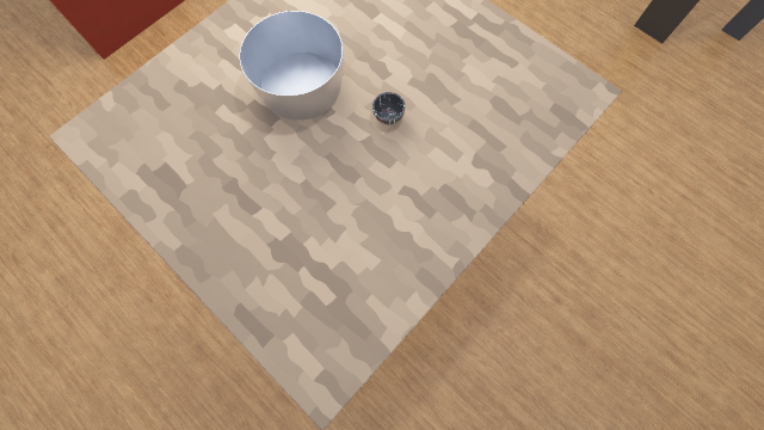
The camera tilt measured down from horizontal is 71°.
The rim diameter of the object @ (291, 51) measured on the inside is 23.6 centimeters.
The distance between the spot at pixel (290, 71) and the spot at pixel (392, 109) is 28.9 centimeters.
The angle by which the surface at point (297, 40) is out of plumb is 9°.
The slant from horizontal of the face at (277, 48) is 80°.
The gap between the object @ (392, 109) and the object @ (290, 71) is 9.2 centimeters.
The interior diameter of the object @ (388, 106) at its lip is 7.2 centimeters.
